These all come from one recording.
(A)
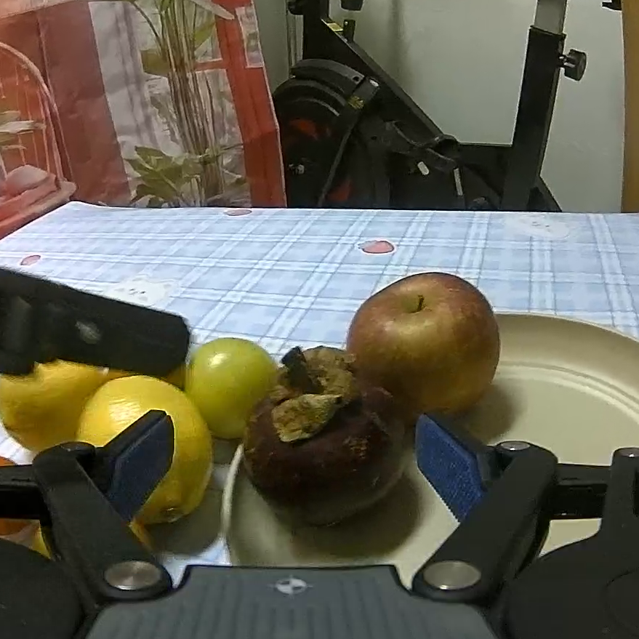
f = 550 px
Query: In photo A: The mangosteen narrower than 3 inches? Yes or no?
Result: yes
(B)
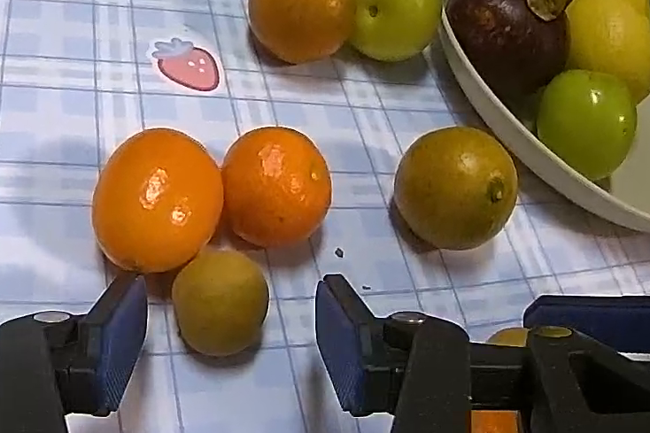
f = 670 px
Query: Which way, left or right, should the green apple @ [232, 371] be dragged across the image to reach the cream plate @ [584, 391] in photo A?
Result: right
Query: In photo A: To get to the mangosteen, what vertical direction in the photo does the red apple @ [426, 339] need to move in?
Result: down
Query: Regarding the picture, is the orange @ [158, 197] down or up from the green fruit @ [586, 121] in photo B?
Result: down
